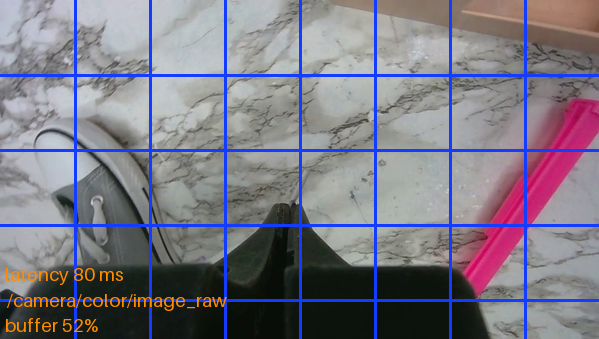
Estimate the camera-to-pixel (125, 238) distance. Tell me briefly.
261 mm or so.

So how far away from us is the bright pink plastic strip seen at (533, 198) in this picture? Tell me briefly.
The camera is 204 mm from the bright pink plastic strip seen at (533, 198).

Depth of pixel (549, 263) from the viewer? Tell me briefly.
229 mm, roughly.

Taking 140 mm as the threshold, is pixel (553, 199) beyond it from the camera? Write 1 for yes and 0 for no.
1

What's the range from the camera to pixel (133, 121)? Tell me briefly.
About 280 mm.

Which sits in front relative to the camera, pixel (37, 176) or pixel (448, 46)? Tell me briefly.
Pixel (448, 46) is closer to the camera.

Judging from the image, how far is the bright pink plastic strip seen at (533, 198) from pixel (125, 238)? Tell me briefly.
approx 315 mm

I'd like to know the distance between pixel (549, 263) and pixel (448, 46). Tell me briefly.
That's roughly 179 mm.

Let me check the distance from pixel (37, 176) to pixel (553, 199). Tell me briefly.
Looks like 478 mm.

